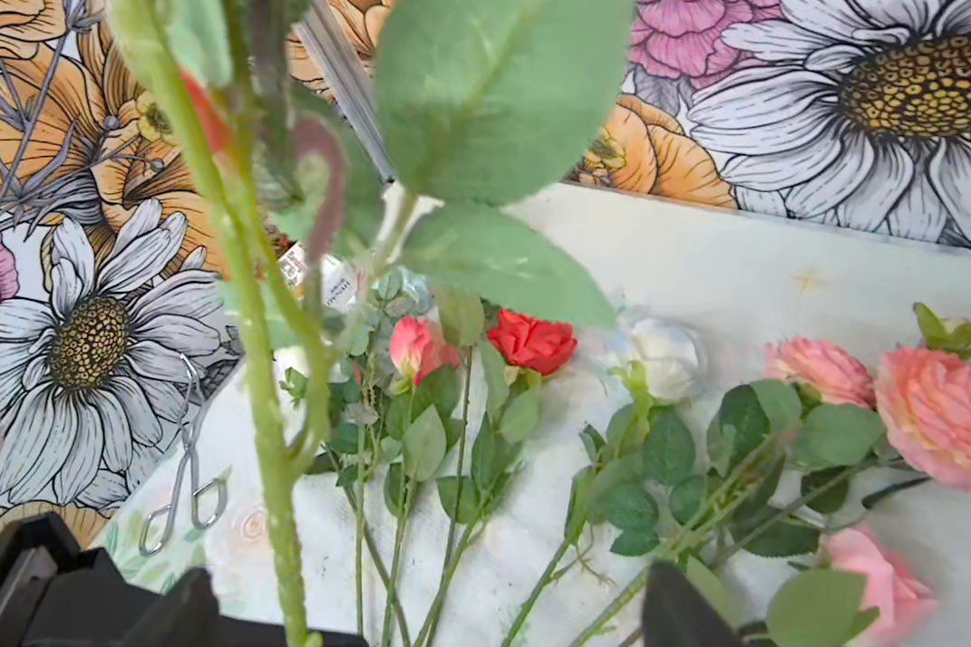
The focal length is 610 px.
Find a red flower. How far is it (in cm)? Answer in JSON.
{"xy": [535, 343], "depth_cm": 52.2}
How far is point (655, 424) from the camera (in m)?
0.455
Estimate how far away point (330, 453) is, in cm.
58.1
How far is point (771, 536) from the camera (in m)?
0.397
